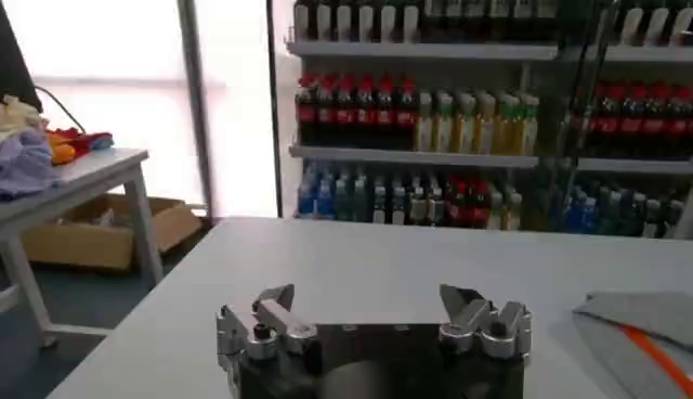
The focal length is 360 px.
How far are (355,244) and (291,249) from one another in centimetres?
9.1

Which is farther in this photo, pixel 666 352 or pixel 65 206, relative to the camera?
pixel 65 206

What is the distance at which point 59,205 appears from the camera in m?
0.753

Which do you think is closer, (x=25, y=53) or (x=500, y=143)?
(x=500, y=143)

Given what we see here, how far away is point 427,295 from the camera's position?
0.409m

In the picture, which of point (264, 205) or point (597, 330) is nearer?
point (597, 330)

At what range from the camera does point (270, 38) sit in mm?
1105

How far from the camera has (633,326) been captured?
1.201ft

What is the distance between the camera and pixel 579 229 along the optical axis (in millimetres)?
1322

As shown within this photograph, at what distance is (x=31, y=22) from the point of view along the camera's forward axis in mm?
1898

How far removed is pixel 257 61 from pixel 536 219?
1508mm

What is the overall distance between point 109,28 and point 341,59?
1.315 meters

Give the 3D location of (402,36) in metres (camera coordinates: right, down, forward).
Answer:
(0.184, -0.565, 1.201)

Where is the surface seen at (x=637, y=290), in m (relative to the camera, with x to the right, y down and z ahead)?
(0.349, 0.103, 0.427)

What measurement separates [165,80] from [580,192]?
2073 millimetres

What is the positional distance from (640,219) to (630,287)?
113.0cm

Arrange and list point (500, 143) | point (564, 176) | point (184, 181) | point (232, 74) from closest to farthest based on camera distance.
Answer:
point (564, 176) → point (500, 143) → point (232, 74) → point (184, 181)

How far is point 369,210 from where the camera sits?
4.605 feet

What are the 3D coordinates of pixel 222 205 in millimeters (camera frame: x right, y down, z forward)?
(-758, 9, 2164)

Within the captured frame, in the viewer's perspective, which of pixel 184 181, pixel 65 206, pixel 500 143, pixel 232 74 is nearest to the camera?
pixel 65 206

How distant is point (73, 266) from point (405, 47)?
1922 mm

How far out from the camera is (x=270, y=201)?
2127 mm

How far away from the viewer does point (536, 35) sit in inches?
46.29
